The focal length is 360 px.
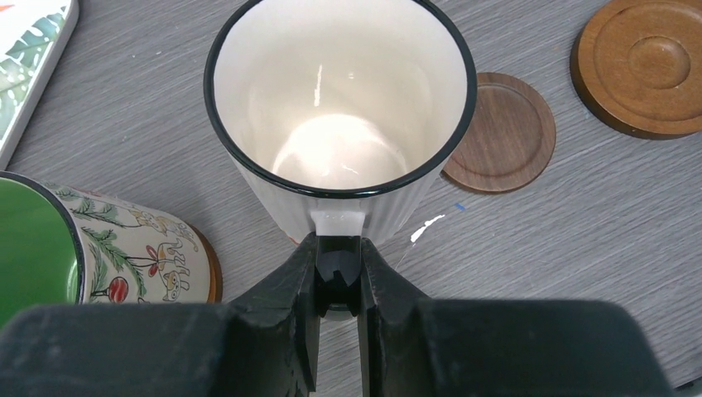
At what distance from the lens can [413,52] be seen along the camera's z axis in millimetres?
136

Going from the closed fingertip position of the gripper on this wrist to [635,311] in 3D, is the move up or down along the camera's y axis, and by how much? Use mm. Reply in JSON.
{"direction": "down", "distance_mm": 52}

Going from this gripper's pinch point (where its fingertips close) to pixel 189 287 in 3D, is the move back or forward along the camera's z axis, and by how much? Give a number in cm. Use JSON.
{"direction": "forward", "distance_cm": 6.1}

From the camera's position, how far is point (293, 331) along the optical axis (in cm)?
6.4

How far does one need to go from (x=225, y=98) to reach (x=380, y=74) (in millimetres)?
67

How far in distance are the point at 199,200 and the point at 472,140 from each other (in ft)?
0.663

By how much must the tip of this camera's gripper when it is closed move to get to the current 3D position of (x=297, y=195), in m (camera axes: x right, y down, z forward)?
(-0.012, -0.020, -0.040)

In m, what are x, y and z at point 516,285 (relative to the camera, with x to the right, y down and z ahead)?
(0.112, 0.055, 0.236)

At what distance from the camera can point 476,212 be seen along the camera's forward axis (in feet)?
0.809

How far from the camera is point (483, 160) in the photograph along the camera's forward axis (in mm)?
246

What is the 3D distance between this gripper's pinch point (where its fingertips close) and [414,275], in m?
0.110

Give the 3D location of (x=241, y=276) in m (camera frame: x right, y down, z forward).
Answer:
(-0.075, 0.052, 0.253)

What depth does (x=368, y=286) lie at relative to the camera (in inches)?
3.61

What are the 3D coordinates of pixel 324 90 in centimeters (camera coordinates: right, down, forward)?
(-1.0, -5.1, 16.3)

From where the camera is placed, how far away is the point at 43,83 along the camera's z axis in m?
0.287

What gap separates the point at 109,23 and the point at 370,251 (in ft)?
1.064

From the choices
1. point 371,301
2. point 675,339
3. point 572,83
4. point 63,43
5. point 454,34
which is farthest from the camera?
point 63,43

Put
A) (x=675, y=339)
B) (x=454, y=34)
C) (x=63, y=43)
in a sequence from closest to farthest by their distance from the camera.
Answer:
(x=454, y=34)
(x=675, y=339)
(x=63, y=43)

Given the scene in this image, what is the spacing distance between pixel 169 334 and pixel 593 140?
29.3 cm

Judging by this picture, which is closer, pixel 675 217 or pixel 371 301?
pixel 371 301

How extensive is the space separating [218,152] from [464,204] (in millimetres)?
185

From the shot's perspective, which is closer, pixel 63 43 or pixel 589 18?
pixel 589 18

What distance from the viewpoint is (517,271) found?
0.237m

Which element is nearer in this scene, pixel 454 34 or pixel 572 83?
pixel 454 34

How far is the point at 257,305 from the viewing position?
0.078 meters

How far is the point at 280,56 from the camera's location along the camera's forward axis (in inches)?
5.54

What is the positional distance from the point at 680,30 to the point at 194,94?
0.360m
